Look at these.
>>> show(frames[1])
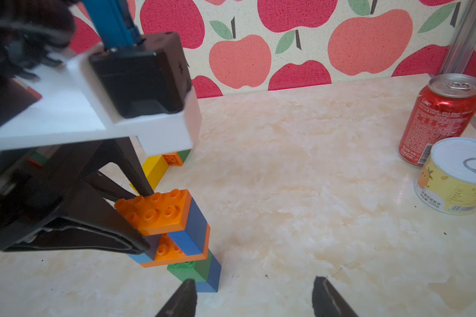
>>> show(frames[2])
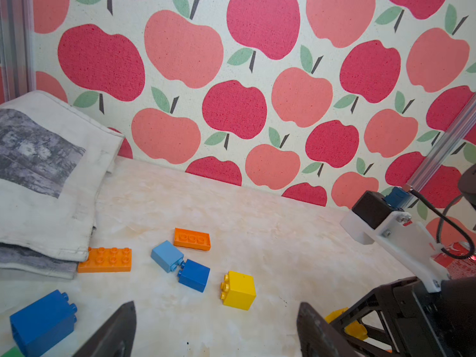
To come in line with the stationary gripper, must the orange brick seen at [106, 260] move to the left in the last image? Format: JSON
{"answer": false}

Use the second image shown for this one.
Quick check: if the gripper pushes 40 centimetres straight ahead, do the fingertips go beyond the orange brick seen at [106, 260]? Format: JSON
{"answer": true}

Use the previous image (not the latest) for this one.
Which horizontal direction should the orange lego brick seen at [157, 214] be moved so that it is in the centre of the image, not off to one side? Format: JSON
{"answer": "right"}

